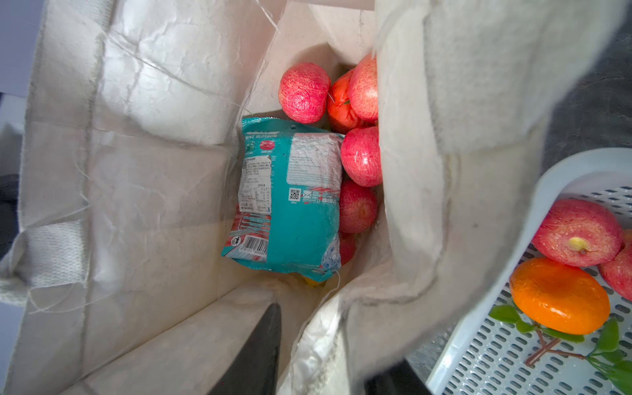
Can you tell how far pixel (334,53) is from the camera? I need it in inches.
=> Approximately 10.1 inches.
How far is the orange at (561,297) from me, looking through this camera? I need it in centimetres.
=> Approximately 19.1 centimetres.
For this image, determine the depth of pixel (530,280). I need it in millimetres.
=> Approximately 209 millimetres.
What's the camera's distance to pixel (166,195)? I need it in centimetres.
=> Approximately 19.6 centimetres.
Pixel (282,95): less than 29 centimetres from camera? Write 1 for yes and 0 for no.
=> 1
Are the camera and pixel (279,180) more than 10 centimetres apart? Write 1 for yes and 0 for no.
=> 1
